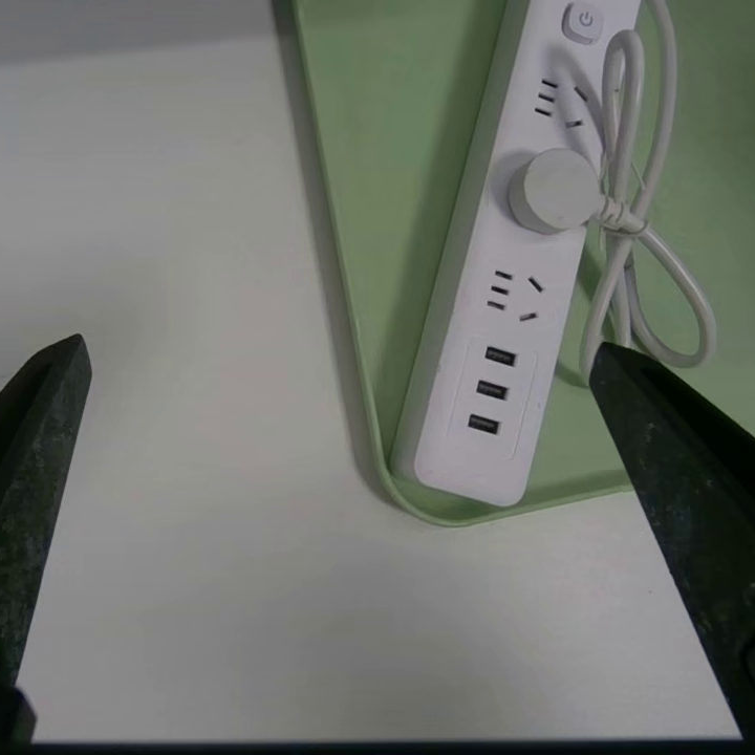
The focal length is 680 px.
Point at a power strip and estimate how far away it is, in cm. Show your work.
Pixel: (480, 381)
Opposite edges: (451, 224), (580, 256)
Size in the image = √((580 - 451)² + (256 - 224)²) = 133 px
True size ≈ 5.4 cm
Distance from the camera = focal length × true size / size in the image = 680 × 5.4 / 133 = 27.6 cm
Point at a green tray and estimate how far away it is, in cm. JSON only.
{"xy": [396, 54], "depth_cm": 30.4}
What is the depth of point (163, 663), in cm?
27.3
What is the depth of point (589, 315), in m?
0.28
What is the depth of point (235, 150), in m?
0.29
